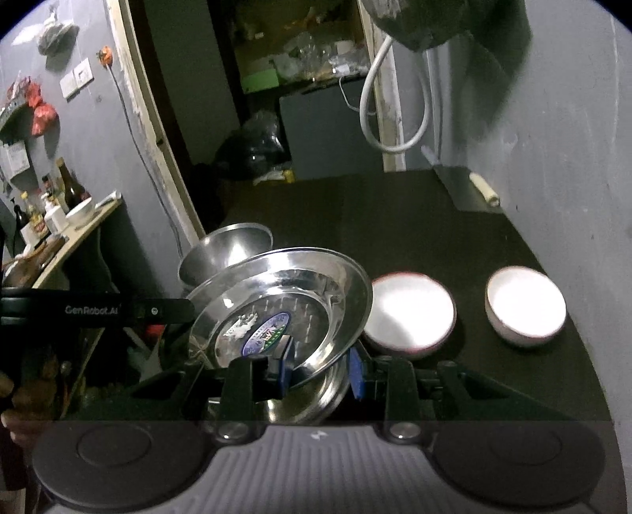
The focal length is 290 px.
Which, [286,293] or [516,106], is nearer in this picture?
[286,293]

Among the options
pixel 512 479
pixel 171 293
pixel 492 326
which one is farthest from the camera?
pixel 171 293

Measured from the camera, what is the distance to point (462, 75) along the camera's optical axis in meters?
0.413

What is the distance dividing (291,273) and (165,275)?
3.642 ft

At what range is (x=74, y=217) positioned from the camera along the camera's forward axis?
731 mm

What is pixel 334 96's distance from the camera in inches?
38.80

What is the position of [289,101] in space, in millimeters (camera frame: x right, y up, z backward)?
(-118, 672, -1008)

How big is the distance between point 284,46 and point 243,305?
6.618 feet

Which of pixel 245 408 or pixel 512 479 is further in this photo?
pixel 245 408

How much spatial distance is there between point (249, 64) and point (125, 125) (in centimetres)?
128.9

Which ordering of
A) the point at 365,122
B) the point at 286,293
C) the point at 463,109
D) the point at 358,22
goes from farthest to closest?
the point at 358,22 → the point at 365,122 → the point at 463,109 → the point at 286,293

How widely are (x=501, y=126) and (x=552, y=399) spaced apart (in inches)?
14.54

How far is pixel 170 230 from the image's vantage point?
3.205ft

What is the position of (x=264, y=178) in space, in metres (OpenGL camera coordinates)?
(-0.332, 0.566, -1.689)

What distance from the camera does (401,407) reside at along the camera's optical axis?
0.214 ft

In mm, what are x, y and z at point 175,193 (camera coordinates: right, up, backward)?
(-500, 274, -899)

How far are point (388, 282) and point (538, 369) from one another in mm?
171

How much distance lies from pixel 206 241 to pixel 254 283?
0.650 feet

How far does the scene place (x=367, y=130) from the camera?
616 millimetres

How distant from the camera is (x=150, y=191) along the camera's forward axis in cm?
87.4

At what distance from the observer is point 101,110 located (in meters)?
0.660

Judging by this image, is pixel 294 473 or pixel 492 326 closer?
pixel 294 473

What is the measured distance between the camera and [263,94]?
5.581ft
